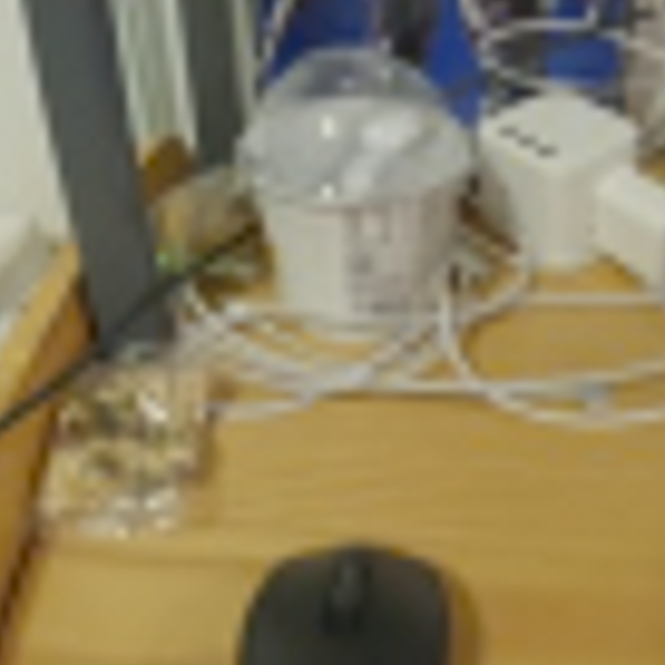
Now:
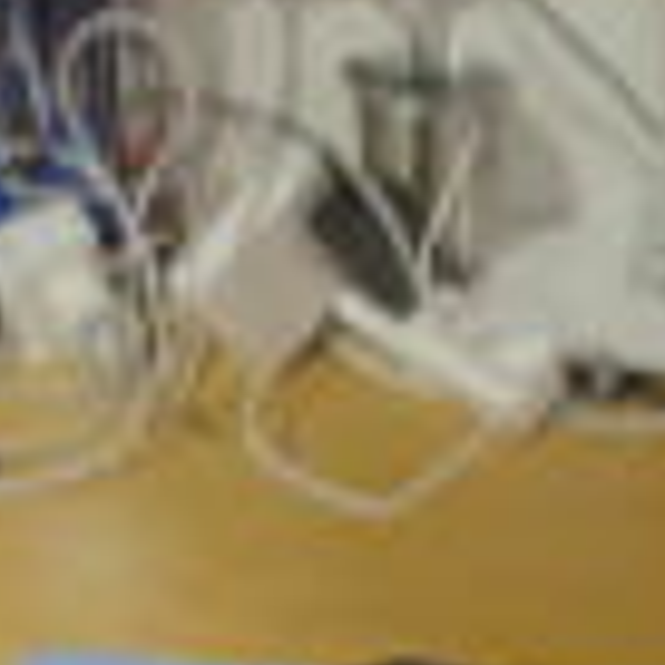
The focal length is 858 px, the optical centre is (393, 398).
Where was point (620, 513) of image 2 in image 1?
out of view
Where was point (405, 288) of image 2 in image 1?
out of view
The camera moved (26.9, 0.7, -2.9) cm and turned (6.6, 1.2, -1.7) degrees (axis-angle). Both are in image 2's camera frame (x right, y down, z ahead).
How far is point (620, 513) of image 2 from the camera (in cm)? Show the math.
In image 1: out of view, so can't triangulate
Depth ≈ 36.2 cm
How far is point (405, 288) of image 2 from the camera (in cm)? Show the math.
In image 1: out of view, so can't triangulate
Depth ≈ 41.1 cm
